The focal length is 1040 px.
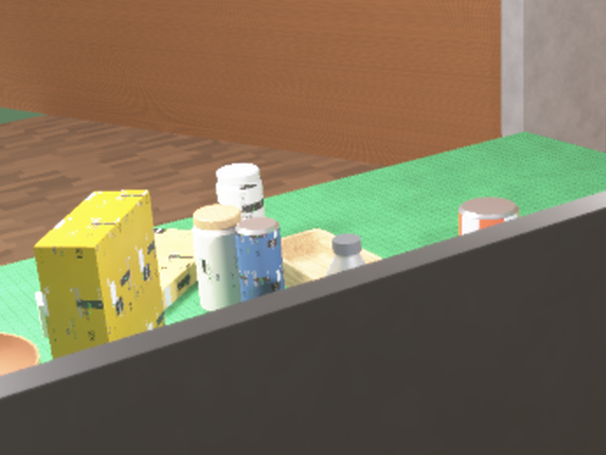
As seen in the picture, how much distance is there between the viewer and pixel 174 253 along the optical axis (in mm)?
1445

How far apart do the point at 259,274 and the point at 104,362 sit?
76.7 centimetres

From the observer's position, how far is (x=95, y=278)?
3.233 ft

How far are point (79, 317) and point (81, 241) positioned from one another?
0.07 m

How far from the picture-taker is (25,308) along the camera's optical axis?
1377 millimetres

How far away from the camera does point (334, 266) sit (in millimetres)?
1074

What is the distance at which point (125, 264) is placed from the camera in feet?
3.45

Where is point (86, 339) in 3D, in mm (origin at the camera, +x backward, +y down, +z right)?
(-1012, 109, -210)

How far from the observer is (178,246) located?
4.822 ft

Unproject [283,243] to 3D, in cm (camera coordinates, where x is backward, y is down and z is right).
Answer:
(-145.3, 2.2, -2.7)

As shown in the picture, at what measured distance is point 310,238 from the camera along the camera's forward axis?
147.5cm

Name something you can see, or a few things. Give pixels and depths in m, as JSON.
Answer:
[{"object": "can", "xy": [259, 257], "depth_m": 1.216}]

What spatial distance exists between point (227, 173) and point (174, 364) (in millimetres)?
977

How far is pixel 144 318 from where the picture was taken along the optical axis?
1109 millimetres
